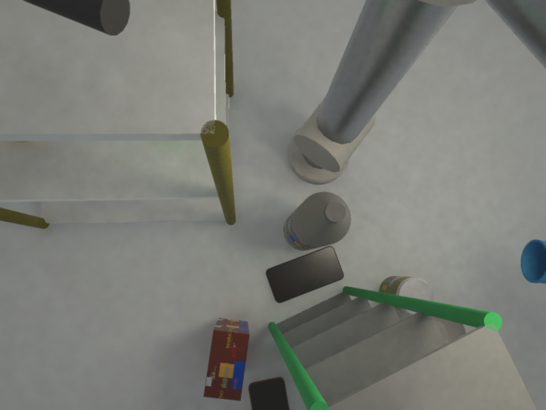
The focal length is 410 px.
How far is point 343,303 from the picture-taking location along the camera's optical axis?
88.6 cm

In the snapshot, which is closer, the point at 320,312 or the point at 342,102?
the point at 342,102

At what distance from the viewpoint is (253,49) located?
961mm

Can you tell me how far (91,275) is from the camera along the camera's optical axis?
85.8 centimetres

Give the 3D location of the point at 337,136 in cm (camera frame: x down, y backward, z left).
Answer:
(-11.3, -68.2, -10.6)

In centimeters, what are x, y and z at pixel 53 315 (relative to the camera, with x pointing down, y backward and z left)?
(22.4, -84.1, 44.6)

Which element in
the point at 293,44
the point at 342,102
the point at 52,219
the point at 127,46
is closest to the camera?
the point at 127,46

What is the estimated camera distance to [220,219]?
0.88 metres

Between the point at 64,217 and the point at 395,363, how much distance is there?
70.0 centimetres

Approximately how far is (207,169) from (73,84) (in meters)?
0.30

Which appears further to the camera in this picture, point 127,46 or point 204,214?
point 204,214

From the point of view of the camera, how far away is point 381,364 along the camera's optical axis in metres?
0.49

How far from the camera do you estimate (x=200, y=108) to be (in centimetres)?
31.8

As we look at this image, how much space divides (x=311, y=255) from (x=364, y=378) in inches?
16.42

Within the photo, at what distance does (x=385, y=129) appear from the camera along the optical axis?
958 millimetres

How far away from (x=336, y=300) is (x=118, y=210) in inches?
19.61

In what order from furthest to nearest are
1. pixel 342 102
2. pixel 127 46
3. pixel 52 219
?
pixel 52 219 → pixel 342 102 → pixel 127 46

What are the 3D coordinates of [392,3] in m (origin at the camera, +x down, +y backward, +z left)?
(-0.178, -0.366, -0.106)

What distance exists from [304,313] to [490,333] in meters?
0.53

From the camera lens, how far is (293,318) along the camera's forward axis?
873 mm

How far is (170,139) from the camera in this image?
32.6 centimetres

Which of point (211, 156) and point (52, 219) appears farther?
point (52, 219)

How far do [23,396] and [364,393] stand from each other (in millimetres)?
760
